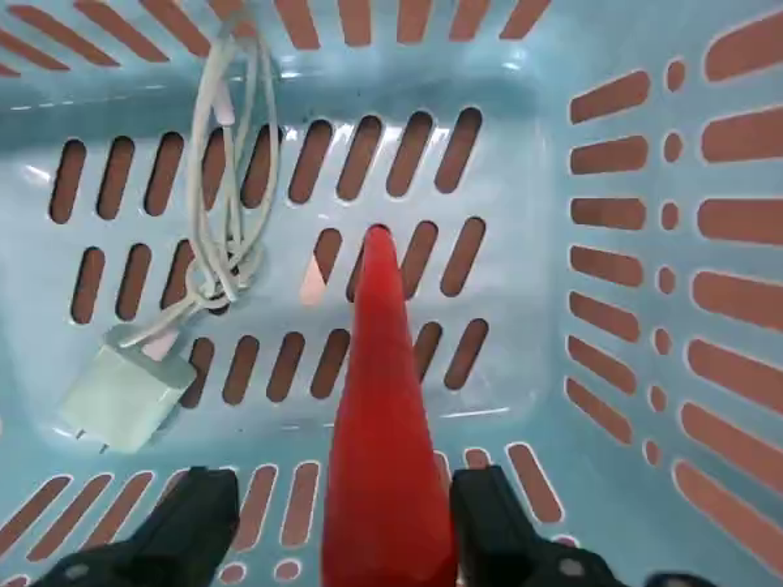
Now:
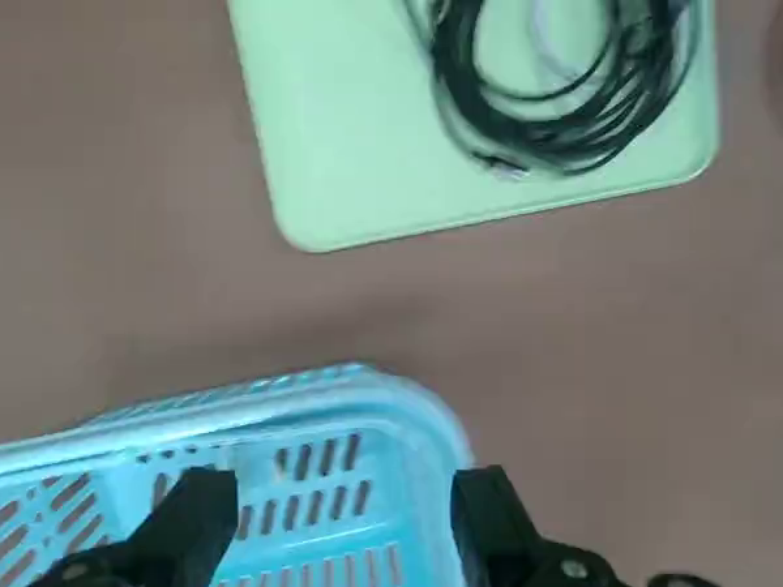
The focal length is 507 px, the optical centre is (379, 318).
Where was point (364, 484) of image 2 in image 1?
[477, 328]
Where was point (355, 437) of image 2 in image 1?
[476, 227]
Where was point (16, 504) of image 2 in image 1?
out of view
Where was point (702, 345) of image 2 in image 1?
out of view
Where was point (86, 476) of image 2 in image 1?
out of view
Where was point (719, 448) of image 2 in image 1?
out of view
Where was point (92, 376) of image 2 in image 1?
out of view
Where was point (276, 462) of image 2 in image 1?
[314, 257]
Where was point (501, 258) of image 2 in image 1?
out of view
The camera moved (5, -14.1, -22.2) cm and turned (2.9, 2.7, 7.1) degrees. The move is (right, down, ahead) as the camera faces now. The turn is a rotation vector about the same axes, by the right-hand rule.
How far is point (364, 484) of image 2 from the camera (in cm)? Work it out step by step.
In image 1: (477, 328)
Lens distortion: small
With the camera's turn undone = (477, 328) rotated by (-2.9, -2.7, -7.1) degrees = (455, 343)
Shift in y = 343 - 484 = -141 px
Pixels from centre = 343 - 318 = 25 px
Depth = (focal length · move down - pixels from centre · move ahead) / shift = (507 · (-14.1) - 25 · (-22.2)) / (-141) = (-7148.7 - (-555)) / (-141) = -6593.7 / (-141) = 46.8 cm
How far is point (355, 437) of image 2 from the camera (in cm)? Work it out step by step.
In image 1: (476, 227)
Lens distortion: small
With the camera's turn undone = (476, 227) rotated by (-2.9, -2.7, -7.1) degrees = (441, 244)
Shift in y = 244 - 437 = -193 px
Pixels from centre = 244 - 318 = -74 px
Depth = (focal length · move down - pixels from centre · move ahead) / shift = (507 · (-14.1) - (-74) · (-22.2)) / (-193) = (-7148.7 - 1642.8) / (-193) = -8791.5 / (-193) = 45.6 cm
